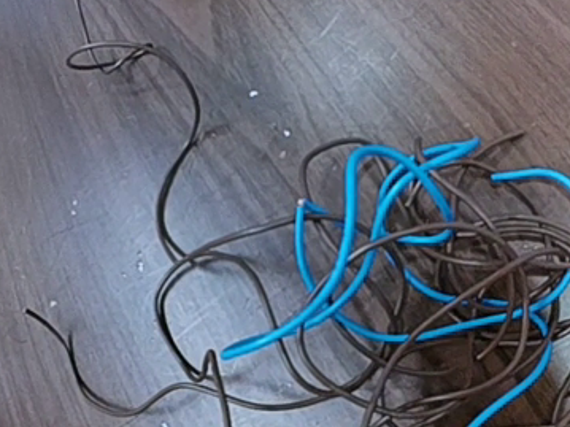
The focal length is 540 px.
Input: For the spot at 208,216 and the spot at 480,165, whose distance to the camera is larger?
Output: spot at 208,216
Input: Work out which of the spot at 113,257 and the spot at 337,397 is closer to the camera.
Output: spot at 337,397
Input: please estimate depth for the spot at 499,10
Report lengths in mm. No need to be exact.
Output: 159
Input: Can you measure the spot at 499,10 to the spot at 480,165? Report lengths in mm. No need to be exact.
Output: 56
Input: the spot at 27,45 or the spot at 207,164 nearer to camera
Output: spot at 207,164
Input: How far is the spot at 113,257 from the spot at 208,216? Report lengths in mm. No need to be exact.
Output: 45
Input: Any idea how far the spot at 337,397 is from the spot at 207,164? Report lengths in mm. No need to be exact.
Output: 93
